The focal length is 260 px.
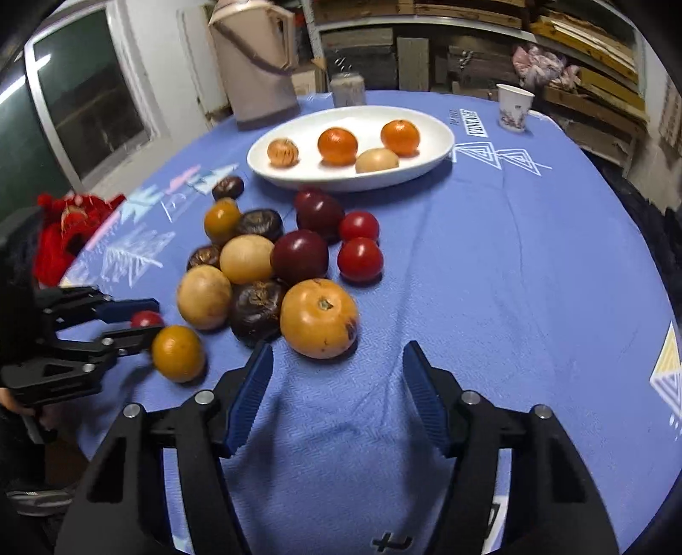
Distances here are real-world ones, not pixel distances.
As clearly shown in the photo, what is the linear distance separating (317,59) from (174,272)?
1.46 m

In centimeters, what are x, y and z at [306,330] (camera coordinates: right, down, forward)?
(-1.6, 2.5, 13.1)

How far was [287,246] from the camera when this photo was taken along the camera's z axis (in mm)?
170

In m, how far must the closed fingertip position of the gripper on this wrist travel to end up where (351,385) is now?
0.03

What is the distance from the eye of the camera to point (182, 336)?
0.469ft

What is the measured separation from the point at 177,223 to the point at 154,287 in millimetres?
112

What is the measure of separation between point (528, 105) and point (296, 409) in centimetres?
55.1

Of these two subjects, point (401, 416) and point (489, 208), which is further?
point (489, 208)

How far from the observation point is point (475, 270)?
0.17m

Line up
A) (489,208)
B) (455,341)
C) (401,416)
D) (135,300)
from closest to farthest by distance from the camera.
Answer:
(401,416)
(455,341)
(135,300)
(489,208)

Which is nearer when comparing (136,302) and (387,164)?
(136,302)

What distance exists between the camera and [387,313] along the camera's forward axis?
0.17 meters

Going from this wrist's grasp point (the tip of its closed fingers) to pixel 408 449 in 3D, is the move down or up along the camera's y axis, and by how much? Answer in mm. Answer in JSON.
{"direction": "down", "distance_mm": 49}

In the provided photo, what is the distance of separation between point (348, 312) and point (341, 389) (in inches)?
1.74

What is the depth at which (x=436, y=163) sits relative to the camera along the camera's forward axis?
0.736 ft

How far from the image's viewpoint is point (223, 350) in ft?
0.54

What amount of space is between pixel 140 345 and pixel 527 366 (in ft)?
0.83

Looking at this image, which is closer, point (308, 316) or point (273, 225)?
point (308, 316)

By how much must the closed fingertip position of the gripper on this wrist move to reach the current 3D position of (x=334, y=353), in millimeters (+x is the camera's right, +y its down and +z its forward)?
(-2, 2, 6)

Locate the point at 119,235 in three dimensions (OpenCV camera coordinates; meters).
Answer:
(-0.361, -0.075, 0.318)

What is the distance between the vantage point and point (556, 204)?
20.4 centimetres

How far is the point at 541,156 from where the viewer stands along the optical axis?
0.27 meters

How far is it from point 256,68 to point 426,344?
569 millimetres

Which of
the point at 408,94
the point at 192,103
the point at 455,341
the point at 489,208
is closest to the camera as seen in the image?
the point at 455,341

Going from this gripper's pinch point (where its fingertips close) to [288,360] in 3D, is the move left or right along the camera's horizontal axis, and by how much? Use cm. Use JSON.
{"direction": "left", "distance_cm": 3.1}

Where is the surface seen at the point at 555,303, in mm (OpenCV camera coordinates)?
(159, 16, 141)

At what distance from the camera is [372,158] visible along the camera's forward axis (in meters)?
0.23
